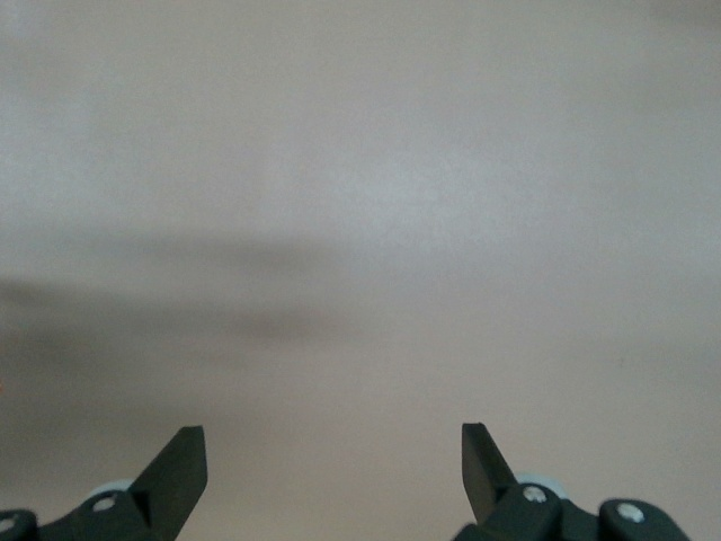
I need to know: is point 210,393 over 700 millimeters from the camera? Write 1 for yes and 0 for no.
0
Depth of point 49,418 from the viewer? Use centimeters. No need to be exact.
53 centimeters from the camera.
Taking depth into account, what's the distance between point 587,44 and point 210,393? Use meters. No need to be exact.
About 0.62 meters apart.
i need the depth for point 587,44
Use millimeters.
I'd estimate 506 millimeters.
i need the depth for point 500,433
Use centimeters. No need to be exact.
Its depth is about 56 centimeters.
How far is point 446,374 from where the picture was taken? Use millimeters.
Point 446,374 sits about 547 millimeters away.
